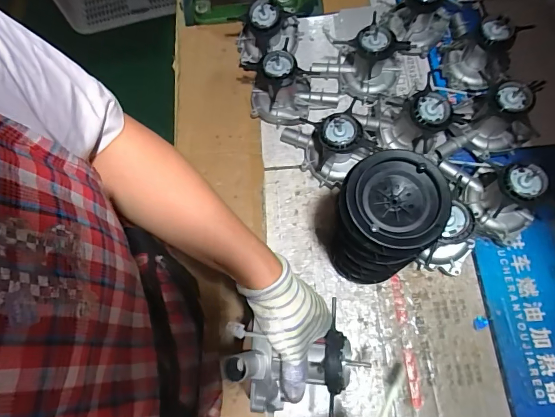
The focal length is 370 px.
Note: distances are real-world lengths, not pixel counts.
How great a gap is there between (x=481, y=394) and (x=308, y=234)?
326 millimetres

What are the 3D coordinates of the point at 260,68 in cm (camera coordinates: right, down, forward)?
(-2.9, -23.4, 62.4)

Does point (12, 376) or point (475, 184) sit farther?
point (475, 184)

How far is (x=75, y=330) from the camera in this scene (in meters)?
0.172

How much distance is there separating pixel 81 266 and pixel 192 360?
0.191 meters

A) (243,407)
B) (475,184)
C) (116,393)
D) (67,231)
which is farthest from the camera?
(475,184)

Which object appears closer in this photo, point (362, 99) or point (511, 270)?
point (511, 270)

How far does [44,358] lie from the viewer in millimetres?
159

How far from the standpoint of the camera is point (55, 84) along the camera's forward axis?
26.8 centimetres

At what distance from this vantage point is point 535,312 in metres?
0.546

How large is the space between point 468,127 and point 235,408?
0.566 m

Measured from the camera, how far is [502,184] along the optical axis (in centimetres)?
52.3

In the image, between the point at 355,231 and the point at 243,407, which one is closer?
the point at 355,231

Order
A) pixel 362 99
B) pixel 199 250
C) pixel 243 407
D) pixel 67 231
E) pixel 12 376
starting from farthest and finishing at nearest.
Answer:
pixel 362 99 > pixel 243 407 > pixel 199 250 > pixel 67 231 > pixel 12 376

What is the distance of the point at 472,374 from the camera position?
0.525 metres

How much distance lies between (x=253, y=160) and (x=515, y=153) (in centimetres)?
43.5

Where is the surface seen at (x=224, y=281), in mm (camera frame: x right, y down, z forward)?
(-82, 114, 584)

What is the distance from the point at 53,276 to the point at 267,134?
53.5 cm

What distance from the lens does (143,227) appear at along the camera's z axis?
0.347 metres

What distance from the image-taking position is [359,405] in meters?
0.518

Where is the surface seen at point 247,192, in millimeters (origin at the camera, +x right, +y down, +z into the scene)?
(-52, -27, 640)

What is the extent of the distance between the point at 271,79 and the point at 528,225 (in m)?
0.456

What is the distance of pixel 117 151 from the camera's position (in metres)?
0.318
